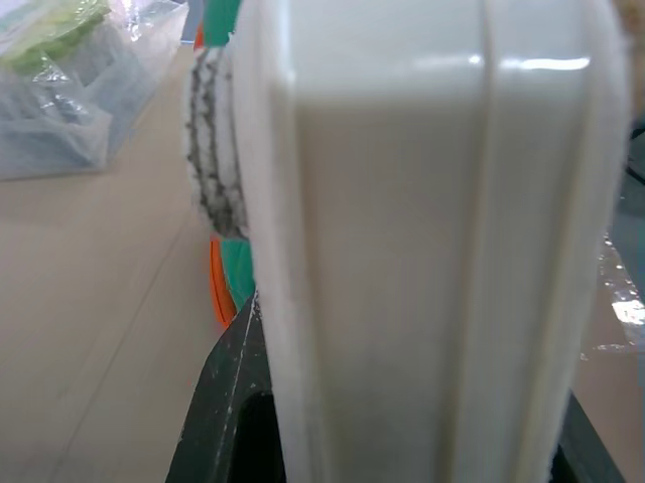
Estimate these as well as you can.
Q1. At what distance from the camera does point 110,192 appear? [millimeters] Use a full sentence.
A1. Point 110,192 lies at roughly 442 millimeters from the camera.

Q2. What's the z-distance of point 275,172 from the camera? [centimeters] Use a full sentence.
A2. The distance between the lens and point 275,172 is 5.2 centimeters.

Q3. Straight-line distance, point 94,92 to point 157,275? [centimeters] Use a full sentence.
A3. The direct distance between point 94,92 and point 157,275 works out to 26.3 centimeters.

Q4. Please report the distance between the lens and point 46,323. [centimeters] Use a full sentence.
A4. Seen from the camera, point 46,323 lies at a depth of 32.6 centimeters.

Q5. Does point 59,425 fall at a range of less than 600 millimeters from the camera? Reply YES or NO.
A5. YES

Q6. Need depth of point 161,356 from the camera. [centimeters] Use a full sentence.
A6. Point 161,356 lies at roughly 29.7 centimeters from the camera.

